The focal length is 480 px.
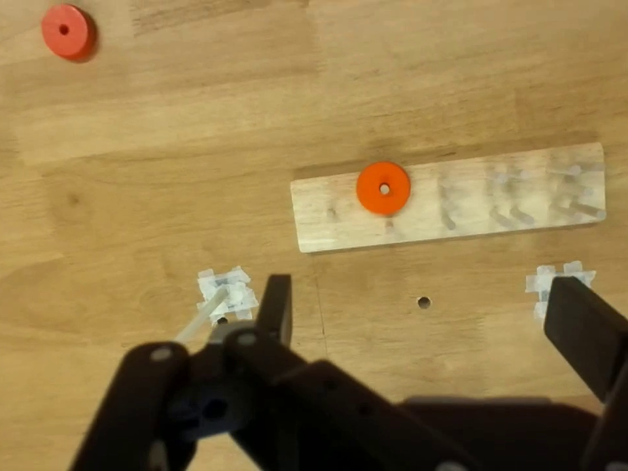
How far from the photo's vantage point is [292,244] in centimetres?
36.8

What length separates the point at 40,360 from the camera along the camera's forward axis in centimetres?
41.2

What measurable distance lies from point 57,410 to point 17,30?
308 millimetres

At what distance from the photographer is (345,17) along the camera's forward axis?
1.102 ft

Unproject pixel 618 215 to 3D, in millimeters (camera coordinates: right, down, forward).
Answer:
(216, -14, 334)

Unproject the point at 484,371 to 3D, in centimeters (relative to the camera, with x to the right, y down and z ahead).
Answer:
(13.1, 10.5, 36.5)

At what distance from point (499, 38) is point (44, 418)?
47.3cm

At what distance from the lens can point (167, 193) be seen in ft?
1.226

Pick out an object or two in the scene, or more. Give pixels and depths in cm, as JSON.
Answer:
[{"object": "board", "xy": [314, 225], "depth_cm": 35.3}, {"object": "disc", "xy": [396, 189], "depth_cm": 33.2}]

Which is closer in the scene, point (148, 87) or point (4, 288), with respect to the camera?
point (148, 87)

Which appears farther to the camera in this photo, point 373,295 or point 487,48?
point 373,295

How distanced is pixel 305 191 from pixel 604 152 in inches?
8.31

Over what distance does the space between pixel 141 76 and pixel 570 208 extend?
1.060 ft

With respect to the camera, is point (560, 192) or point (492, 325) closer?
point (560, 192)

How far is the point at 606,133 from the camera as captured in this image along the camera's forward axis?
32.7 cm

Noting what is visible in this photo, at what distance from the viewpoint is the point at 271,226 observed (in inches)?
14.46

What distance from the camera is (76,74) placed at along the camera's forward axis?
367 mm

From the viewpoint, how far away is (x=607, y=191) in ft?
1.091
